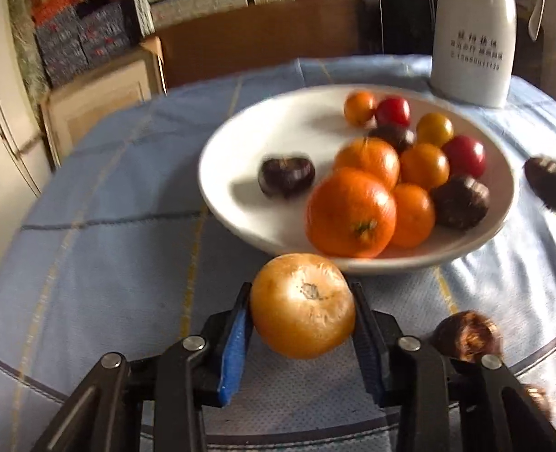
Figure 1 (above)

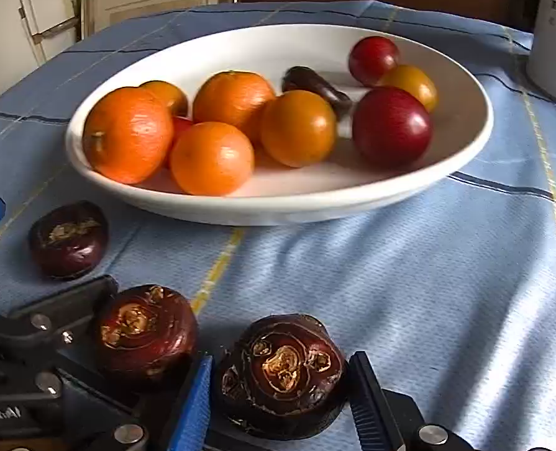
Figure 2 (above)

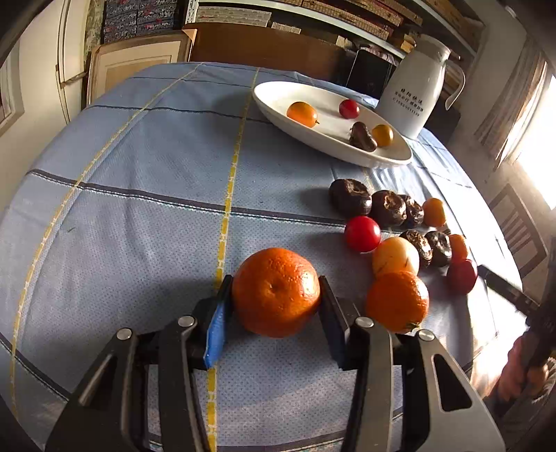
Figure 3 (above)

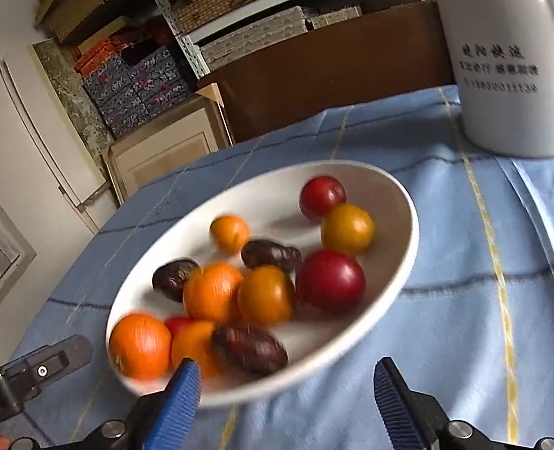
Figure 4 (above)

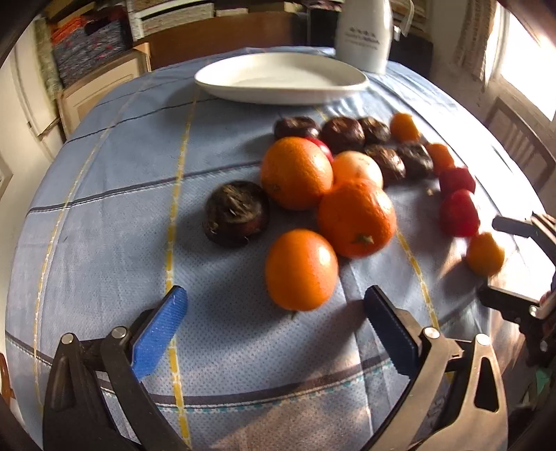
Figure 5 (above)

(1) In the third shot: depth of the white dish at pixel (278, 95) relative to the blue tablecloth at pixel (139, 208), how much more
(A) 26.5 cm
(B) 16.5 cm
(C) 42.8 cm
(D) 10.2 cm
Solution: (B) 16.5 cm
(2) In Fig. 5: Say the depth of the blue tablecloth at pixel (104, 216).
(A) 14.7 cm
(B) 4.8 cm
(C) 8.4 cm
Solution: (A) 14.7 cm
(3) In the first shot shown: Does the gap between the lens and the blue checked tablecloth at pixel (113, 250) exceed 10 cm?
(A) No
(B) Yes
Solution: (B) Yes
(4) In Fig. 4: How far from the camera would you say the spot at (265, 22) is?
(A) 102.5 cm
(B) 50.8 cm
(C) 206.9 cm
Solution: (A) 102.5 cm
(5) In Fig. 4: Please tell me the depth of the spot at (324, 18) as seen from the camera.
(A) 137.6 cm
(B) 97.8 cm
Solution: (B) 97.8 cm
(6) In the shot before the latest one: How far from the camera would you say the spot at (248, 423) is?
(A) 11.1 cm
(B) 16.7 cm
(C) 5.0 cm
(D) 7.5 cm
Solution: (B) 16.7 cm
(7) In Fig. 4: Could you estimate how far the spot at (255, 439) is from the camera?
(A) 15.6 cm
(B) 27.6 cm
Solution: (A) 15.6 cm
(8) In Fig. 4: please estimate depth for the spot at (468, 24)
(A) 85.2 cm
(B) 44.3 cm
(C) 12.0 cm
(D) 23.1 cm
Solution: (D) 23.1 cm
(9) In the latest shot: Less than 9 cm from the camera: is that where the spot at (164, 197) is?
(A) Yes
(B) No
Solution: (B) No
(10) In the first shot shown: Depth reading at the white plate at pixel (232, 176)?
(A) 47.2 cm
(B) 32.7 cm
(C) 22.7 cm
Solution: (C) 22.7 cm
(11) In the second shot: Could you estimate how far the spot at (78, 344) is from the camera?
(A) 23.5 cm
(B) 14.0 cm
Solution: (B) 14.0 cm
